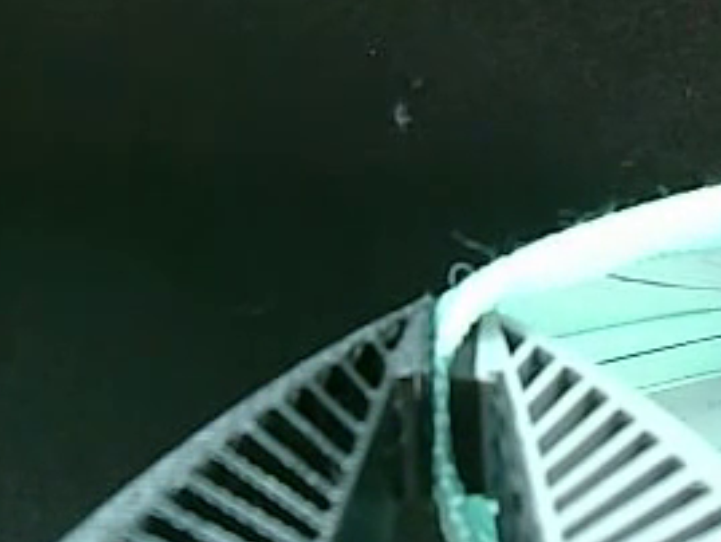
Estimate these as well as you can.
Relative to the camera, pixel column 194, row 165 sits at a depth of 298 mm.
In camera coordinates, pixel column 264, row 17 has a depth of 300 mm.
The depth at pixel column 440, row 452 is 128 mm.
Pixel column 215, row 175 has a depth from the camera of 298 mm.
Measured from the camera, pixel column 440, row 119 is 295 mm away.
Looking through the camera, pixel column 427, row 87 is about 295 mm away.
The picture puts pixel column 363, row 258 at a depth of 294 mm.
